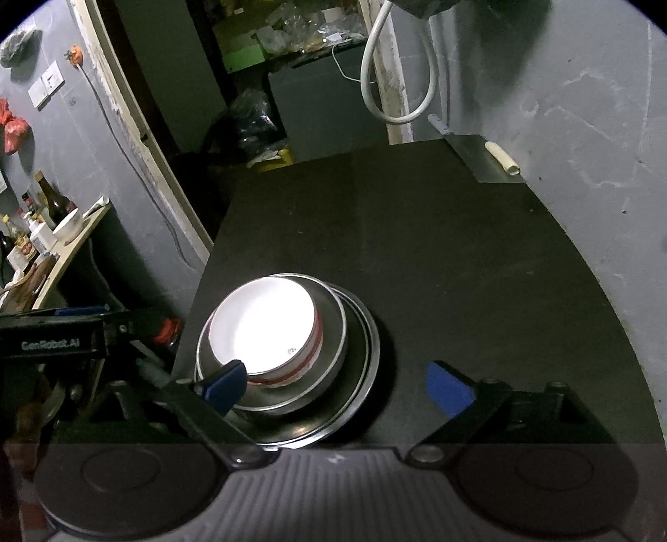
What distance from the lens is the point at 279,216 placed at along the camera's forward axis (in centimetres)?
45.0

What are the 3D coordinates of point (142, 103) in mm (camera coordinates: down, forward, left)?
(-567, 674, 599)

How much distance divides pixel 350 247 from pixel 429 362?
17.4cm

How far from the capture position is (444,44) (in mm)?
497

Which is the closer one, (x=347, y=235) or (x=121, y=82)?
(x=347, y=235)

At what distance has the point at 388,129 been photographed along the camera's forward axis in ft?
2.60

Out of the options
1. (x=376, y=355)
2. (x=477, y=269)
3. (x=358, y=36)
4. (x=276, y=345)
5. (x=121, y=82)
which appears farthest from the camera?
(x=358, y=36)

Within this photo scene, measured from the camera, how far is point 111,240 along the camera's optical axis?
0.93 m

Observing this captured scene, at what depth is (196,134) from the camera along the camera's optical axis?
156.2cm

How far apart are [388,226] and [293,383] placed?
0.24 metres

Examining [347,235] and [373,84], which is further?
[373,84]

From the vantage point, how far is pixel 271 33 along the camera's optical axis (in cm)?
135.3

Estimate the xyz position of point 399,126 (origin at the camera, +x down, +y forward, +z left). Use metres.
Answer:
(-0.441, 0.750, -0.166)

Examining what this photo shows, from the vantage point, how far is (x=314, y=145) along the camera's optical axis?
3.731 feet

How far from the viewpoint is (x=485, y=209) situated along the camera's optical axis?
36.3 cm

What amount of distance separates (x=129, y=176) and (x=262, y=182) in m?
0.59

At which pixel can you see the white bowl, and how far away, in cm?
(263, 325), 22.6 cm

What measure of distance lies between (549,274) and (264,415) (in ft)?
1.01
